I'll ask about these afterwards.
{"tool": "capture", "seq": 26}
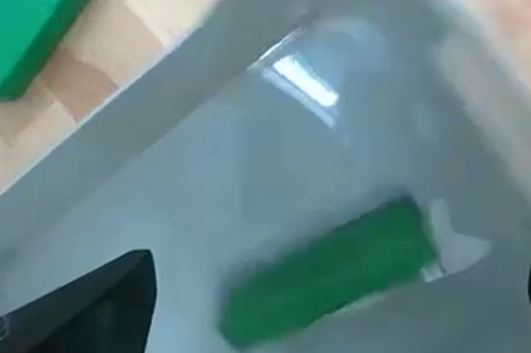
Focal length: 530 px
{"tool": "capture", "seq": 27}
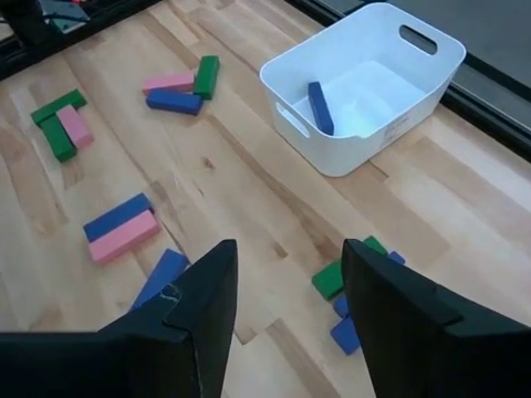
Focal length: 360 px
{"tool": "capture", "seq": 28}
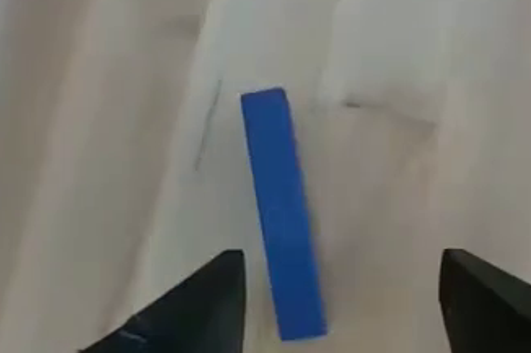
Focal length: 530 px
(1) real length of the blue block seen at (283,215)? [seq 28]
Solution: About 75 millimetres.
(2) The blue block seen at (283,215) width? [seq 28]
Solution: The blue block seen at (283,215): about 14 millimetres.
